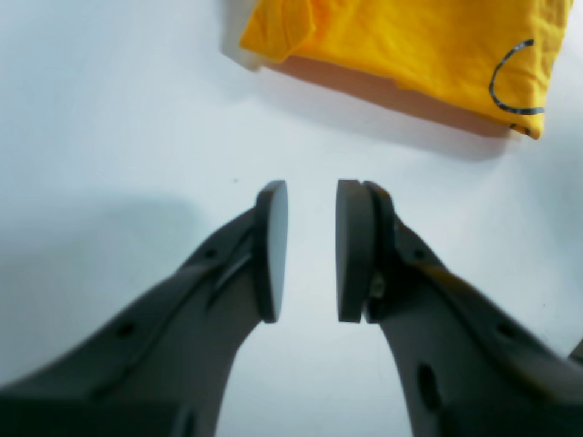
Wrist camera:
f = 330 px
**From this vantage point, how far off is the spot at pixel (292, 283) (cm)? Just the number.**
19.7

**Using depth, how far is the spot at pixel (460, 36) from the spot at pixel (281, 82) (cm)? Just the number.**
11.9

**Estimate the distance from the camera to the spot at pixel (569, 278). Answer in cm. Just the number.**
21.5

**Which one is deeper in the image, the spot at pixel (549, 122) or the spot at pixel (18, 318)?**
spot at pixel (549, 122)

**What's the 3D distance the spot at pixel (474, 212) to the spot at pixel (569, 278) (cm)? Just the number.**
8.8

